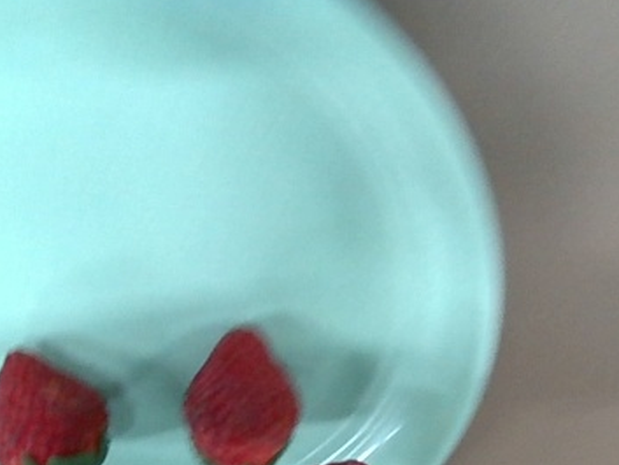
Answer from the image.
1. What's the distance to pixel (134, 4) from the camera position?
15.2cm.
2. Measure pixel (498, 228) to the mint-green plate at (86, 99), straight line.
10.9cm.
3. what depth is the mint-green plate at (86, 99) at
16.2cm.
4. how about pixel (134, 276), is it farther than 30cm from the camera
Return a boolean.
False
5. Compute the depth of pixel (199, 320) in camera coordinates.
18.6cm.
